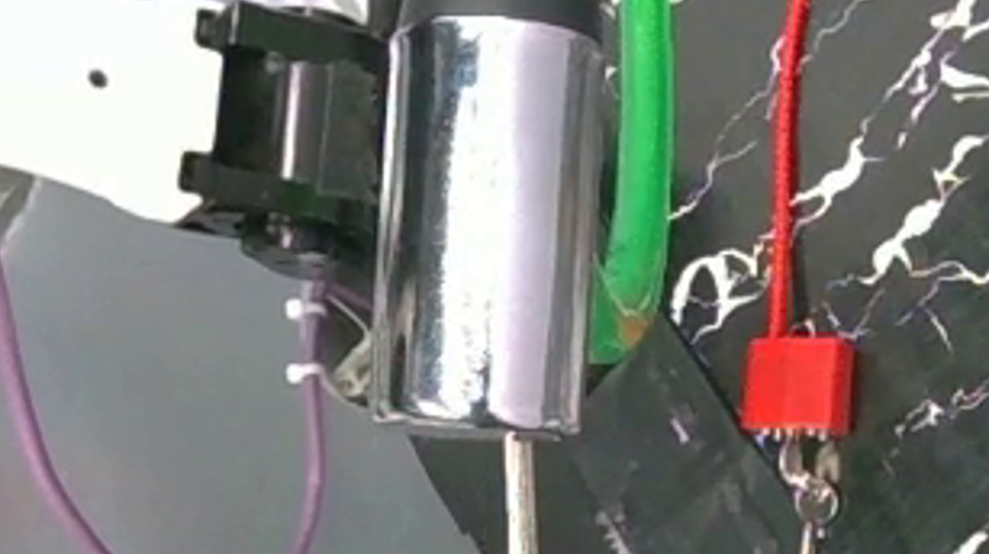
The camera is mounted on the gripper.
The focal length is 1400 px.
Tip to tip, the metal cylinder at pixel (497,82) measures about 3.9 cm.
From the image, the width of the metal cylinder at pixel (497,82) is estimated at 2.1 cm.
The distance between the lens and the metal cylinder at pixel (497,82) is 13.3 cm.
